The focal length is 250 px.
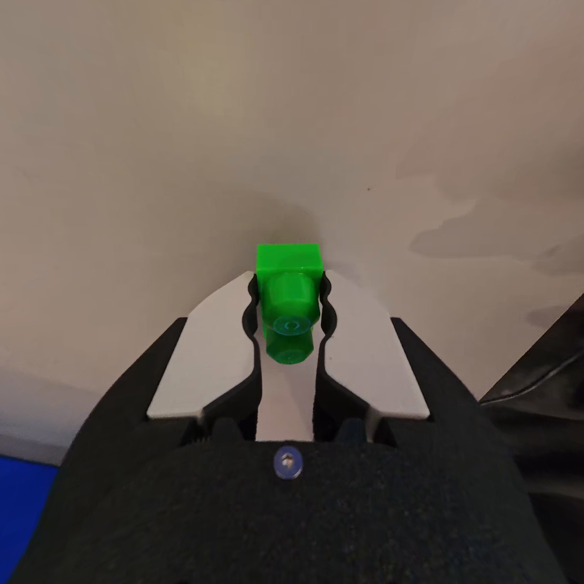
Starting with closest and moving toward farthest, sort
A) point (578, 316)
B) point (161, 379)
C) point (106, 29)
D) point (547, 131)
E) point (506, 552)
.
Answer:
point (506, 552) < point (161, 379) < point (106, 29) < point (547, 131) < point (578, 316)

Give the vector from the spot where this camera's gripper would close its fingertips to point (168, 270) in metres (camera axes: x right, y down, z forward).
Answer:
(-0.077, -0.004, 0.011)

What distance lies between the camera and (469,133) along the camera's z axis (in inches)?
5.43

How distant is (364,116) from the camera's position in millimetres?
132

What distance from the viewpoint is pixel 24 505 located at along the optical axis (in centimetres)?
17.5

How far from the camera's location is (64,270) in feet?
0.492

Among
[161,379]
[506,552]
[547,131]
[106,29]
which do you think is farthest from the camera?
[547,131]

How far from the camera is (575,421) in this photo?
25.2cm

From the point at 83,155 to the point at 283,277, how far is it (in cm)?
12.6

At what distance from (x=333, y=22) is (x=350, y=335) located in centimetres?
14.7

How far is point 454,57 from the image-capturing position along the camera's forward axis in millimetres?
125

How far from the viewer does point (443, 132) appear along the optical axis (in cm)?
13.7

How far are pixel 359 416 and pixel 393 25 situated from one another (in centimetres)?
17.4

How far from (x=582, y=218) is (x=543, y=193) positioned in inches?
1.44

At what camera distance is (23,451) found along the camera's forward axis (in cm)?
19.8

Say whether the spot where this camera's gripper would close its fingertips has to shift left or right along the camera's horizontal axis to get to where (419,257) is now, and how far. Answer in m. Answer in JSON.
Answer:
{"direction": "right", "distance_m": 0.086}

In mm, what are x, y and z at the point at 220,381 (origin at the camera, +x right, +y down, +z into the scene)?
(-20, 25, 69)

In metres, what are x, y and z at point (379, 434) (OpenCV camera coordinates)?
(0.023, 0.037, 0.063)

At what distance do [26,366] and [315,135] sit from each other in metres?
0.244

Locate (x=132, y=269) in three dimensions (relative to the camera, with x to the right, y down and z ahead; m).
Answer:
(-0.099, -0.014, 0.153)

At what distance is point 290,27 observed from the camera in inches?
4.59

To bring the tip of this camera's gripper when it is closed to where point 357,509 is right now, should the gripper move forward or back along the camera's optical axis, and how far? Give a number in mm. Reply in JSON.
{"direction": "back", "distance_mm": 100}

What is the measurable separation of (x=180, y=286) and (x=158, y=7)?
0.134 metres

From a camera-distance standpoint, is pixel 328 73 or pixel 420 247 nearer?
pixel 328 73

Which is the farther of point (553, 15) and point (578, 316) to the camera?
point (578, 316)

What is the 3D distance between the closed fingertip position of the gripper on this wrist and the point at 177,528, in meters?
0.115

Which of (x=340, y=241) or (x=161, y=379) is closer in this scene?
(x=161, y=379)
